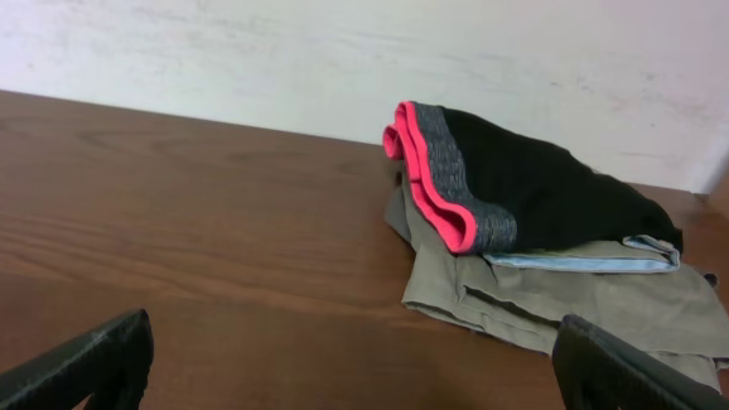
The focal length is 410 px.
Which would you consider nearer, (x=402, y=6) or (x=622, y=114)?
(x=402, y=6)

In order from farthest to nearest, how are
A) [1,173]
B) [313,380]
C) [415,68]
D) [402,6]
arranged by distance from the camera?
[415,68]
[402,6]
[1,173]
[313,380]

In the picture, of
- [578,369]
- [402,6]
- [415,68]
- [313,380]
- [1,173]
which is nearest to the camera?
[578,369]

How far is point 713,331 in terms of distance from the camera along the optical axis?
0.330 meters

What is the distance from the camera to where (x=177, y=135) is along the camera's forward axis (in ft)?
1.793

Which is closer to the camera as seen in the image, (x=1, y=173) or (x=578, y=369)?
(x=578, y=369)

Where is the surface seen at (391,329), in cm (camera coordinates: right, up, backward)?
(2.1, -9.6, -31.9)

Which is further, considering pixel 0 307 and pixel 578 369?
pixel 0 307

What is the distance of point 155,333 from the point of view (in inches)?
11.10

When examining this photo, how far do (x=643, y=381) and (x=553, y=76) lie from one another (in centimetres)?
57.9

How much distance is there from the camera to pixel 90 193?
0.406 meters

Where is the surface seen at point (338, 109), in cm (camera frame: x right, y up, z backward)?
(-3.8, 14.1, -59.7)

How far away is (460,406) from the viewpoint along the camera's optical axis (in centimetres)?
27.3

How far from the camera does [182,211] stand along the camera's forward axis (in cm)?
40.6

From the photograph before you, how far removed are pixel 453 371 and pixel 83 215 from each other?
0.356m

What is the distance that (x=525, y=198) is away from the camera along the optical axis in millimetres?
379

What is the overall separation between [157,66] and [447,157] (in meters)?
0.440

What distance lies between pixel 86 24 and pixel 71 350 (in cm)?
63.9

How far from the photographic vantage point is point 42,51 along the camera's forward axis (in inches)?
22.09

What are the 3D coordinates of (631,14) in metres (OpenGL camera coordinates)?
(0.341, 0.244, -0.523)

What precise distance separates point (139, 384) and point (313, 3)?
0.530 meters

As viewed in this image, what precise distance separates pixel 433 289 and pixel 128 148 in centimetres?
41.3

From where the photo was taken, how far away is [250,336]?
0.963ft
